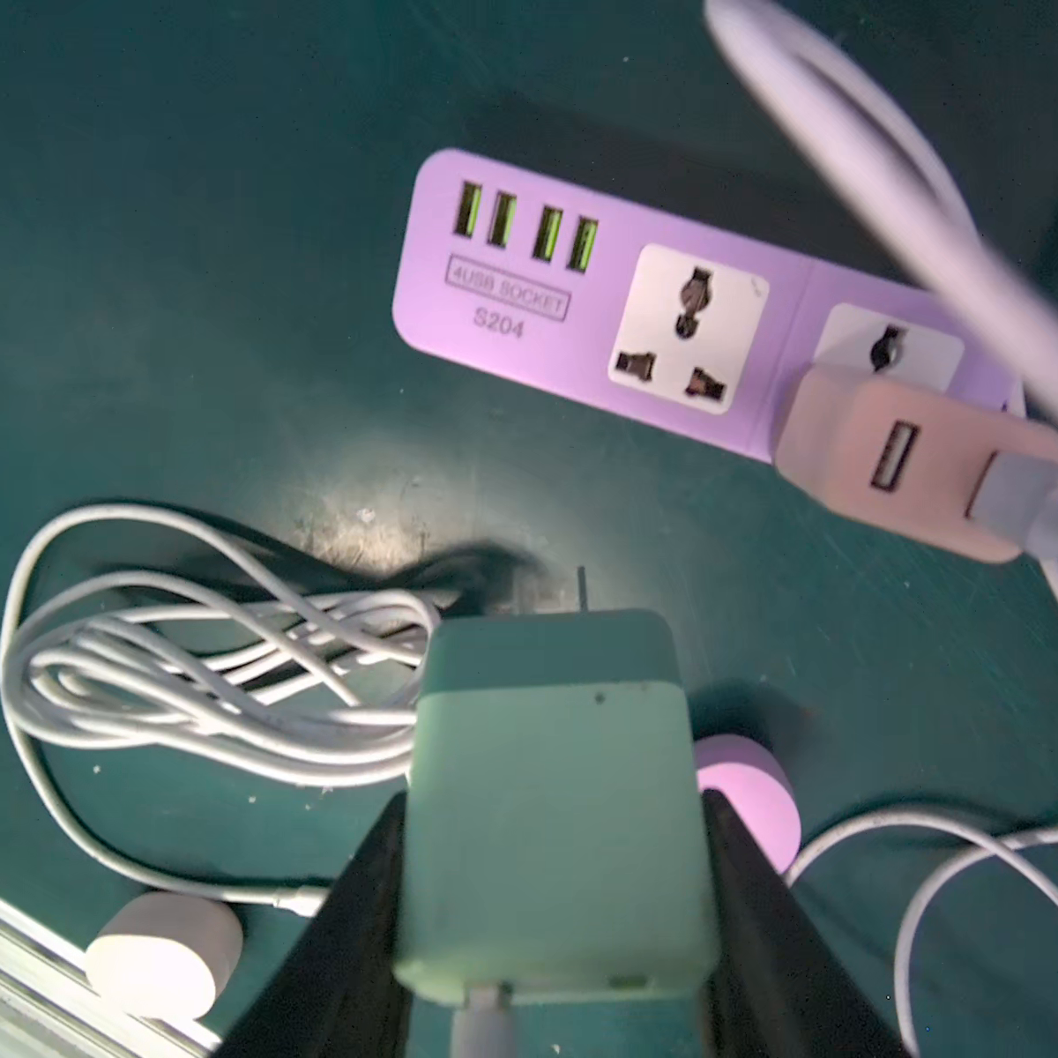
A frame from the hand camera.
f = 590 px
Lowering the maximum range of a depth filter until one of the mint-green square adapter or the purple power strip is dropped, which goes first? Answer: the purple power strip
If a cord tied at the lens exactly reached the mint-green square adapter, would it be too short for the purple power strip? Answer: yes
